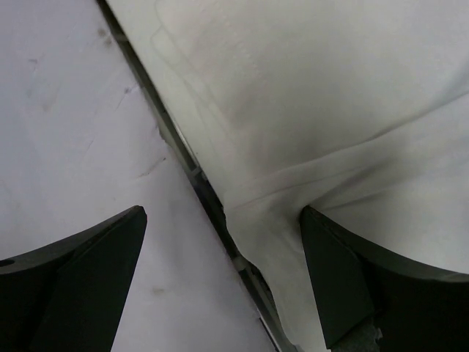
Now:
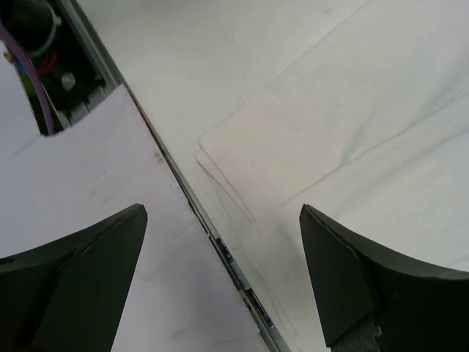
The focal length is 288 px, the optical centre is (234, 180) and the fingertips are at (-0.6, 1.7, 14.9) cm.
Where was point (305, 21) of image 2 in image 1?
out of view
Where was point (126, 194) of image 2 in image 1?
[71, 101]
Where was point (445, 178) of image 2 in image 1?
out of view
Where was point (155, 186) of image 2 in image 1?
[107, 89]
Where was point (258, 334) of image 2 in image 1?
[257, 320]
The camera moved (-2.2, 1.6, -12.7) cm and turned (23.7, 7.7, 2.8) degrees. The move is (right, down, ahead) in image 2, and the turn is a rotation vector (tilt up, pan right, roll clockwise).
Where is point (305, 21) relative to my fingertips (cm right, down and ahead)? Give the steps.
Same point in image 1: out of view, so can't triangulate
Depth by eye ≈ 26.2 cm
Right of the camera = (x - centre x) × depth / focal length = (305 - 234) × 26.2 / 288 = 6.5 cm
Down from the camera = (y - centre y) × depth / focal length = (21 - 180) × 26.2 / 288 = -14.5 cm
From the fingertips = (right, down, depth) - fingertips = (6.5, -14.5, 26.2) - (-0.6, 1.7, 14.9) = (7.1, -16.2, 11.3) cm
Would closing now pinch that exact spot? no
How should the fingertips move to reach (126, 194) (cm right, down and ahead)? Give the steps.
Same point in image 1: (71, 101)
Lens distortion: small
Corrected for the turn = (71, 101) rotated by (-23.7, -7.7, -2.8) degrees = (18, 230)
Parallax in x = 18 - 126 = -108 px
Pixels from centre = 18 - 234 = -216 px
Depth = (focal length × move right - pixels from centre × move ahead) / parallax = (288 × (-2.2) - (-216) × (-12.7)) / (-108) = (-633.6 - 2743.2) / (-108) = -3376.8 / (-108) = 31.3 cm
Right of the camera = (x - centre x) × depth / focal length = (126 - 234) × 31.3 / 288 = -11.7 cm
Down from the camera = (y - centre y) × depth / focal length = (194 - 180) × 31.3 / 288 = 1.5 cm
From the fingertips = (right, down, depth) - fingertips = (-11.7, 1.5, 31.3) - (-0.6, 1.7, 14.9) = (-11.1, -0.2, 16.4) cm
Would closing now pinch that exact spot? no
